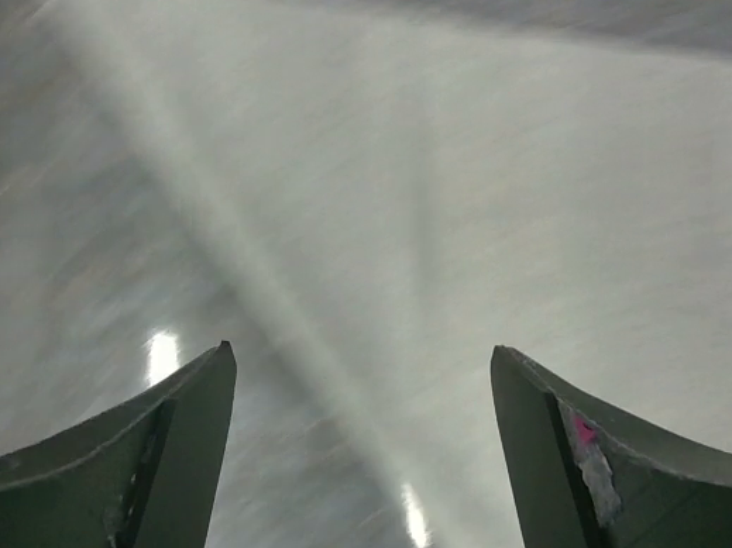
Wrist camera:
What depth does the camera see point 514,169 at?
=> 31.8 cm.
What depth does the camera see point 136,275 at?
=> 31.5 cm.
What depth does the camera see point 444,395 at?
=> 31.5 cm.
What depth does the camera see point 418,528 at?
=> 31.3 cm.
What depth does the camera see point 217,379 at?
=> 13.3 cm.
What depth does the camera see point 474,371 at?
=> 31.5 cm.
